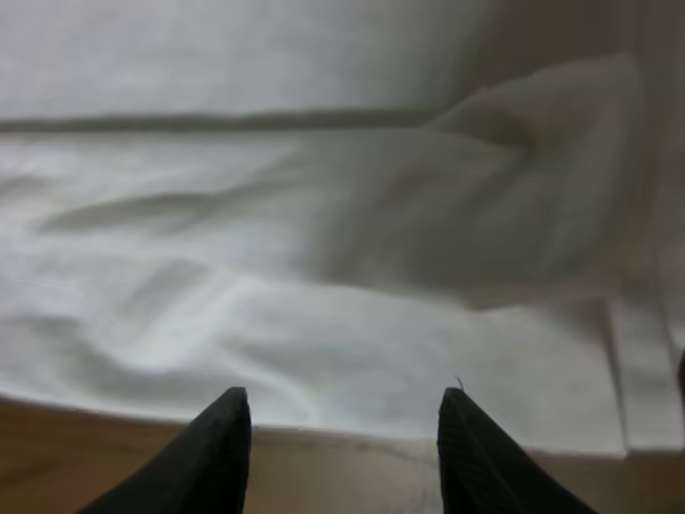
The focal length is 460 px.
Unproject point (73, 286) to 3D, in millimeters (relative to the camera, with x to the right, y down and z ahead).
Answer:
(-105, 11, 181)

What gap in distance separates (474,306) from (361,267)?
35mm

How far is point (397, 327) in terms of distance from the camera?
0.143m

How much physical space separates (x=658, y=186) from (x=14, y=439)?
274 millimetres

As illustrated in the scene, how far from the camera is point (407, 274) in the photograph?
5.42 inches

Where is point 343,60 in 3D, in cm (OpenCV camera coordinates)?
(0.0, -5.5, 12.8)

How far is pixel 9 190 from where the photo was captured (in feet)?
0.585

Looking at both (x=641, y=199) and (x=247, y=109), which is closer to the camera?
(x=641, y=199)

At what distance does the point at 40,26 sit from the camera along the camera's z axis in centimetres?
15.5

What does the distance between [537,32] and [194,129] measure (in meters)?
0.102

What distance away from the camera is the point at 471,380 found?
0.140 m

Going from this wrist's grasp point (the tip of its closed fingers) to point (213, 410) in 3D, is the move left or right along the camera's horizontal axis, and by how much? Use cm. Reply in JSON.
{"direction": "left", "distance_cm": 2.3}

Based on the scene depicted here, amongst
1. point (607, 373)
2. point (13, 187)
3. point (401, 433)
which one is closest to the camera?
point (607, 373)

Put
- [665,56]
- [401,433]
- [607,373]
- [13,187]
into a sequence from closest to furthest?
[665,56] → [607,373] → [401,433] → [13,187]

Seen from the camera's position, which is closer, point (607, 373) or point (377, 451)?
point (607, 373)

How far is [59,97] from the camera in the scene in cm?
16.1

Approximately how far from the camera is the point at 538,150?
0.391ft

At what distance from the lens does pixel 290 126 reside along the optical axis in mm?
138

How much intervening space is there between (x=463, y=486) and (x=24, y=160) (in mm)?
184

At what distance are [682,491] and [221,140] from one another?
6.70 inches

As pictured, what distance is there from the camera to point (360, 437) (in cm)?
15.7

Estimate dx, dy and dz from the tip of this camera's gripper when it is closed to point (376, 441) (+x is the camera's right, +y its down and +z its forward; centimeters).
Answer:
(1.1, 2.8, 6.1)

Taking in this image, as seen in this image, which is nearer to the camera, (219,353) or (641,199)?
(641,199)

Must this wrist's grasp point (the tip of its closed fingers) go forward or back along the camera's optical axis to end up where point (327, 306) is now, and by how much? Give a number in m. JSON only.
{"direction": "forward", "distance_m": 0.054}

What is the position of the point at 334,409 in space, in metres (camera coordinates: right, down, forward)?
(-0.003, 0.052, 0.157)

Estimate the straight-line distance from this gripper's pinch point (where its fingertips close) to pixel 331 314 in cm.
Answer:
5.7
